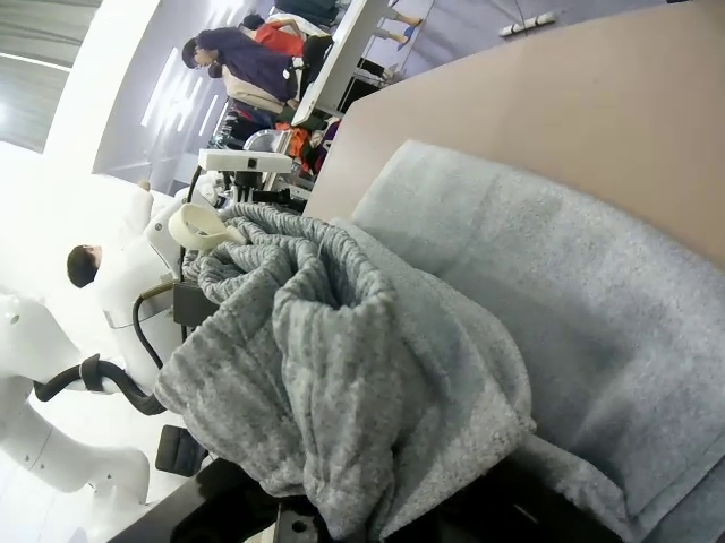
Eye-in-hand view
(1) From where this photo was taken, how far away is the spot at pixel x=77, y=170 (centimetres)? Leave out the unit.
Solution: 321.2
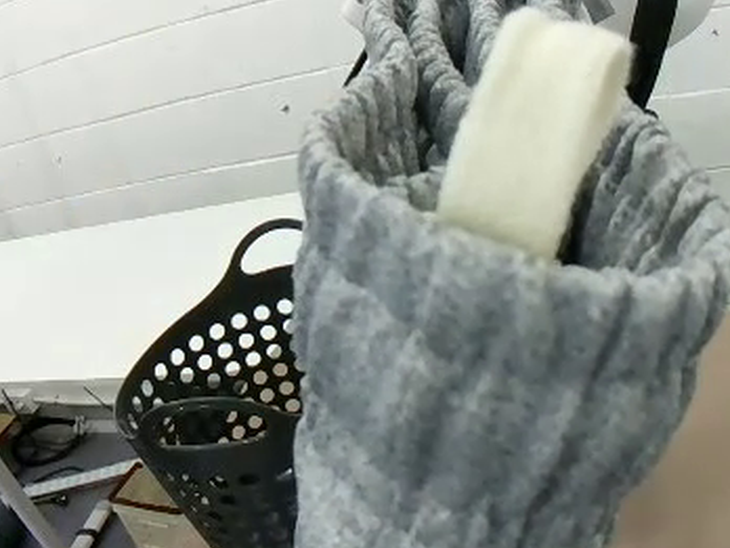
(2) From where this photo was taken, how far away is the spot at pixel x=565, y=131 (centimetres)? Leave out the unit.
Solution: 7.5
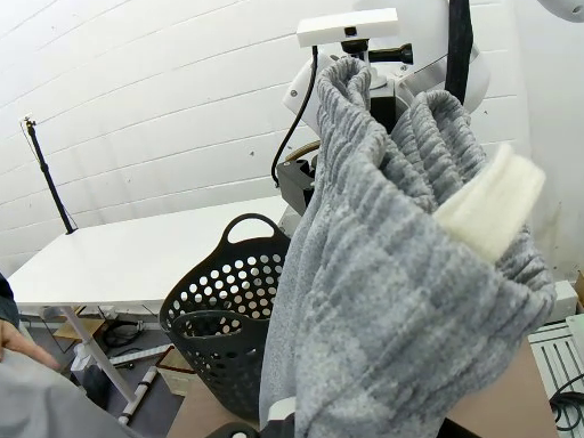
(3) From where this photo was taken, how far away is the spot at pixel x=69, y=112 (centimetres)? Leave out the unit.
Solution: 179.4
